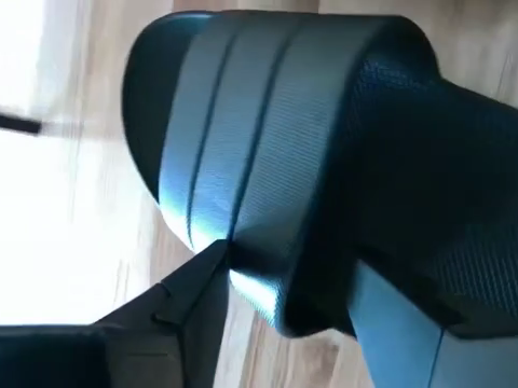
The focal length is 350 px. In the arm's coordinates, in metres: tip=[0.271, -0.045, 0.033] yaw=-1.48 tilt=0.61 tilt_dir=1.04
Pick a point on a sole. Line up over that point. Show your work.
Sole: pixel (495, 205)
Spot straight below the gripper: (293, 258)
Gap right in the picture ≈ 0.054 m
Gap up in the picture ≈ 0.017 m
Picture right, in the arm's axes = (cos(yaw), sin(yaw)) = (cos(-1.48), sin(-1.48)) = (0.091, -0.996)
Picture up, in the arm's axes = (-sin(yaw), cos(yaw)) = (0.996, 0.091)
Move = gap right × picture right + gap up × picture up = 0.054 × (0.091, -0.996) + 0.017 × (0.996, 0.091) = (0.022, -0.052) m
Target = tip + move = (0.271, -0.045) + (0.022, -0.052) = (0.293, -0.097) m
Length of the move = √(0.022² + (-0.052)²) = 0.056 m
Lined up already (within 0.02 m)? 0.056 ≥ 0.02, so no
